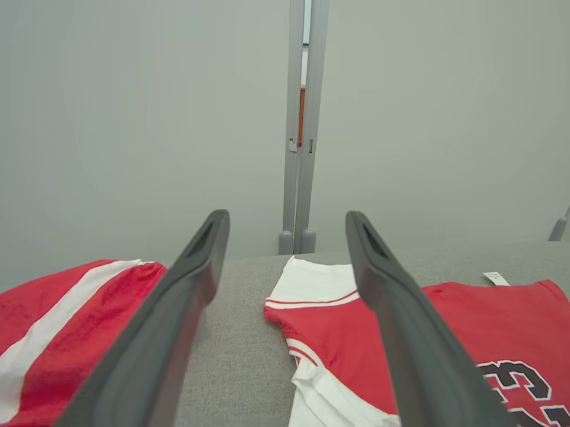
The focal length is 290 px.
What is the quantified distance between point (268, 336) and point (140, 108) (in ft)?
1.853

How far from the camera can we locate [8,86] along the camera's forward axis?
55.9 centimetres

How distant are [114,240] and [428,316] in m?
0.842

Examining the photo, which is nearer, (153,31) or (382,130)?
(153,31)

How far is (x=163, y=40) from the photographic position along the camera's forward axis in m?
0.581

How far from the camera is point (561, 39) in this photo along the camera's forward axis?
719 mm

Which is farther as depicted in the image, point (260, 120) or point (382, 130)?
point (382, 130)

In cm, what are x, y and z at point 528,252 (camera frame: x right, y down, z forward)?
(46.7, 7.6, 55.5)

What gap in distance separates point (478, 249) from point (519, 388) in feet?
1.079

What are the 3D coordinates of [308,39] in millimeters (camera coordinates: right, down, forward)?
(52, -389, 631)

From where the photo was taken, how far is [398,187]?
0.833 m

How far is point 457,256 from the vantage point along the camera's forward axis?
53.3 centimetres

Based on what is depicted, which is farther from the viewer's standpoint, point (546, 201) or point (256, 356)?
point (546, 201)

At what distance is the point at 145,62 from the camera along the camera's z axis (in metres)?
0.592

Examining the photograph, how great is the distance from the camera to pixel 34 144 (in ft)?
2.027

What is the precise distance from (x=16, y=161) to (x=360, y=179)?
0.843 meters

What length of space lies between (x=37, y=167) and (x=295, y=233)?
0.660m

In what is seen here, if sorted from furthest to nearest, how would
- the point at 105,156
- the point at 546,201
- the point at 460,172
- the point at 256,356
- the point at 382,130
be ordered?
the point at 546,201 > the point at 460,172 > the point at 382,130 > the point at 105,156 > the point at 256,356

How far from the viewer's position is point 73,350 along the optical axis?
0.833 ft

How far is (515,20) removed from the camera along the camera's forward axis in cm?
68.0

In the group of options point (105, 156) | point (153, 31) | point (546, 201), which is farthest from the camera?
point (546, 201)

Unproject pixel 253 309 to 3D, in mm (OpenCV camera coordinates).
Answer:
(-41, 125, 379)

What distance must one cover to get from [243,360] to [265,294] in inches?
4.25
